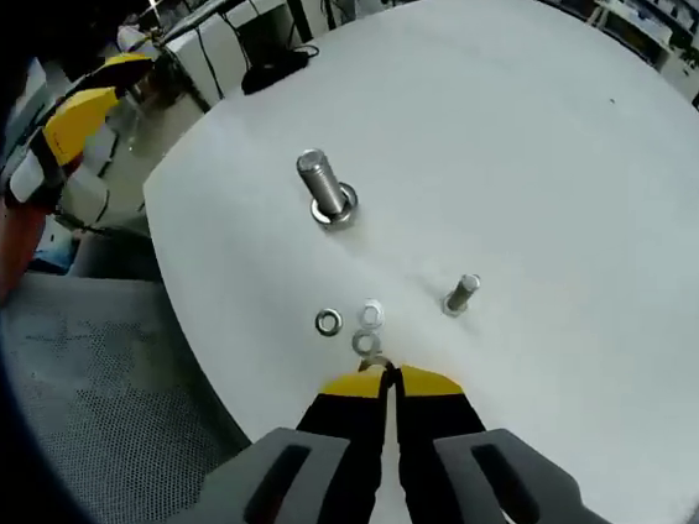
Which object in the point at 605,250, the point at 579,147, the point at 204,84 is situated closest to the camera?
the point at 605,250

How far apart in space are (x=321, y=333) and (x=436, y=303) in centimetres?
8.4

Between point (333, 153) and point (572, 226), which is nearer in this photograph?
point (572, 226)

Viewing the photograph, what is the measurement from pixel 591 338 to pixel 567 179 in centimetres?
14.4

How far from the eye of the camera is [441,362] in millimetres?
156

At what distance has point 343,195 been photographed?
0.18 meters

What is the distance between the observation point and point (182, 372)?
7.87 inches

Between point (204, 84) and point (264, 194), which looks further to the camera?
point (204, 84)

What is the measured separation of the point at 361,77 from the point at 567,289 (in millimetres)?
325

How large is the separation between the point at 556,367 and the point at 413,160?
0.673 feet

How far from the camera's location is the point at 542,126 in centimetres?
19.1

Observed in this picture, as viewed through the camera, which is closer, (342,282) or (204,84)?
(342,282)

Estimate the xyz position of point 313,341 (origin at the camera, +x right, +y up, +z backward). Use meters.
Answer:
(-0.027, -0.057, -0.182)

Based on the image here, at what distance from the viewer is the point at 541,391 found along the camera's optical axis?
0.13m

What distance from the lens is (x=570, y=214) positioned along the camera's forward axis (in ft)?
0.52

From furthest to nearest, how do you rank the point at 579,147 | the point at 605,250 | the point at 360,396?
the point at 579,147
the point at 605,250
the point at 360,396

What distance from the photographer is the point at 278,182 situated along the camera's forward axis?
238 millimetres

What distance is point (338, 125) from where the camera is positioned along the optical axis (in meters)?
0.25

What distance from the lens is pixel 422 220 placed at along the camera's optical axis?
190mm

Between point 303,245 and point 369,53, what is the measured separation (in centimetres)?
31.0

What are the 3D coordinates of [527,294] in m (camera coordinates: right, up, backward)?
(0.125, -0.025, -0.153)

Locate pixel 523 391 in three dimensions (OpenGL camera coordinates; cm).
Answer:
(11.5, -9.1, -13.3)

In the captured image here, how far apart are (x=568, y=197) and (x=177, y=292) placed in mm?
390
